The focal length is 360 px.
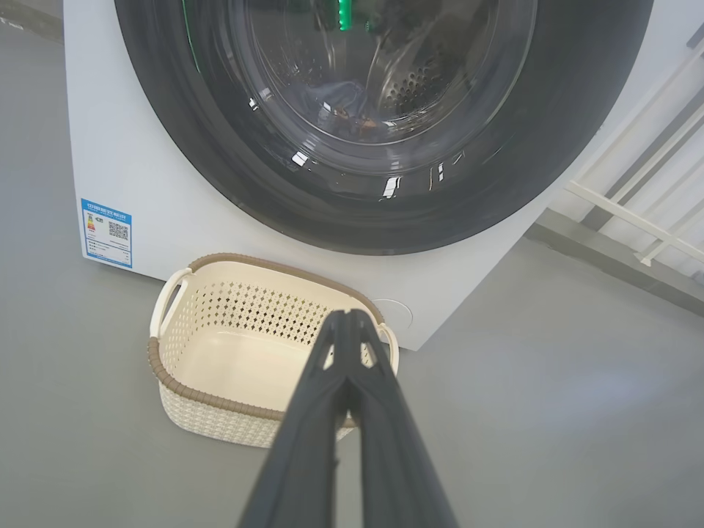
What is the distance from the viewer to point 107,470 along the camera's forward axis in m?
0.383

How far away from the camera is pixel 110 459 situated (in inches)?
15.34

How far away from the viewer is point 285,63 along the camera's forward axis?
15.02 inches

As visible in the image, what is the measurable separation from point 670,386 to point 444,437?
2.836 feet

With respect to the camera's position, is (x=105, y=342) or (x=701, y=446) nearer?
(x=105, y=342)

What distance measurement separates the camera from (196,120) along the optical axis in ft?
1.187

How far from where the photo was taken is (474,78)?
369 millimetres

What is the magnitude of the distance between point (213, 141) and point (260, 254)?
18.3cm

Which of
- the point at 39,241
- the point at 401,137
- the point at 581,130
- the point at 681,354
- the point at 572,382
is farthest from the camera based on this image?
the point at 681,354

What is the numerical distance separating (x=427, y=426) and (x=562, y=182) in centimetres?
41.1

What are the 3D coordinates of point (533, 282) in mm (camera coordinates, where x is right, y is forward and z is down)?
(565, 1108, 59)

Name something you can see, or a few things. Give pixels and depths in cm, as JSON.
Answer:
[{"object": "basket", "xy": [234, 345], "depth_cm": 55.0}]

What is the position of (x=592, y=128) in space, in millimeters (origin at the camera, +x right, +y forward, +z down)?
(231, 333, -130)

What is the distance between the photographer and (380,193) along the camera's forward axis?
41.9 centimetres

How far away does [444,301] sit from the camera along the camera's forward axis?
22.53 inches

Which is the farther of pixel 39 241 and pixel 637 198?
pixel 637 198

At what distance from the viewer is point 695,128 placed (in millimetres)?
1143

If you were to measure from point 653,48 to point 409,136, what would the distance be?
0.835ft
